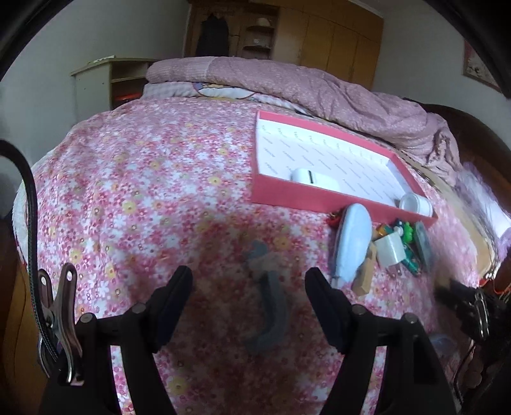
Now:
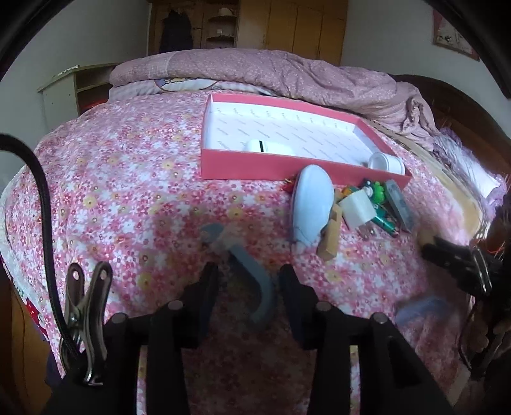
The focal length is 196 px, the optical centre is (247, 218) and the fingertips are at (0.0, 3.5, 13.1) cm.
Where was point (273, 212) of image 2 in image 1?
[317, 246]
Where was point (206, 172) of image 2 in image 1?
[257, 197]
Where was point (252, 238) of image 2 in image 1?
[297, 270]
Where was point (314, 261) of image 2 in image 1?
[349, 296]
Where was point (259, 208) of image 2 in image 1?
[305, 240]
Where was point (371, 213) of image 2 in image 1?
[402, 255]
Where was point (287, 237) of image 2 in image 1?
[328, 271]
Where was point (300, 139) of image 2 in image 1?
[340, 170]
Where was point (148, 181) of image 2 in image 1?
[194, 195]
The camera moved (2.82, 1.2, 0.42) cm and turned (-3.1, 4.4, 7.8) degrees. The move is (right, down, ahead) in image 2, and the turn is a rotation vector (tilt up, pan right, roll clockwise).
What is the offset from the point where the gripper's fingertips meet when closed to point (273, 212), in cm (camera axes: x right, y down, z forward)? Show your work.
In image 1: (317, 246)
Lens distortion: too large to triangulate
Depth: about 16.1 cm
Right of the camera = (x - centre x) * depth / focal length = (273 - 247) * 16.1 / 196 = 2.1 cm
Down from the camera = (y - centre y) * depth / focal length = (212 - 218) * 16.1 / 196 = -0.5 cm
Offset = (right, down, depth) - fingertips = (2.1, -0.5, 16.1) - (0.0, 3.5, 13.1) = (2.1, -4.0, 3.0) cm
Between the fingers? no
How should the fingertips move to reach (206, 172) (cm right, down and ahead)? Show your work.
In image 1: (257, 197)
Lens distortion: small
Without the rotation = (257, 197) rotated by (3.1, -4.4, -7.8) degrees = (238, 186)
Shift in x = 238 - 206 = 32 px
Pixels from centre = 238 - 247 = -9 px
Depth = (focal length * move right - pixels from centre * move ahead) / shift = (196 * 2.82 - (-9) * 0.42) / 32 = (552.72 - (-3.78)) / 32 = 556.5 / 32 = 17.4 cm
Right of the camera = (x - centre x) * depth / focal length = (206 - 247) * 17.4 / 196 = -3.6 cm
Down from the camera = (y - centre y) * depth / focal length = (172 - 218) * 17.4 / 196 = -4.1 cm
Offset = (right, down, depth) - fingertips = (-3.6, -4.1, 17.4) - (0.0, 3.5, 13.1) = (-3.6, -7.6, 4.3) cm
Between the fingers? no
